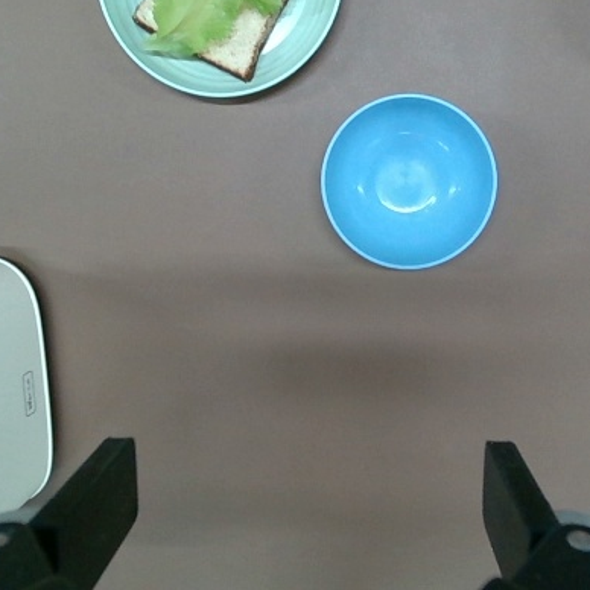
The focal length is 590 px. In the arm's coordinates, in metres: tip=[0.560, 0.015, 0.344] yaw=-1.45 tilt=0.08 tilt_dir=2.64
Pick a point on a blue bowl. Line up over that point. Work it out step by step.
Blue bowl: pixel (408, 168)
Going straight down, the gripper lands at: (354, 251)
Gap right in the image ≈ 0.045 m
Gap up in the image ≈ 0.064 m
Image right, in the arm's axes = (cos(yaw), sin(yaw)) = (cos(-1.45), sin(-1.45)) = (0.121, -0.993)
Image up, in the arm's axes = (-sin(yaw), cos(yaw)) = (0.993, 0.121)
Move = gap right · image right + gap up · image up = 0.045 · (0.121, -0.993) + 0.064 · (0.993, 0.121) = (0.069, -0.037) m
Target = tip + move = (0.560, 0.015) + (0.069, -0.037) = (0.629, -0.022) m
Distance to move = √(0.069² + (-0.037)²) = 0.078 m
Lined up already (within 0.02 m)? 0.078 ≥ 0.02, so no
